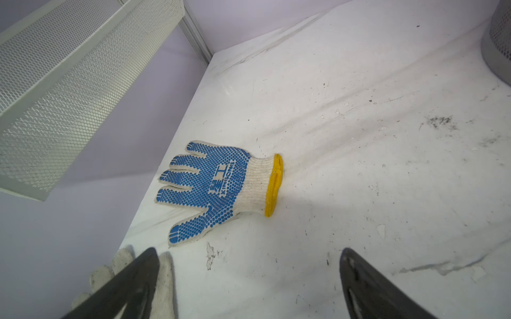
Q: What is the current distance between the fingertips and the blue-dotted white glove at x=224, y=182?
A: Around 16.2 cm to the blue-dotted white glove at x=224, y=182.
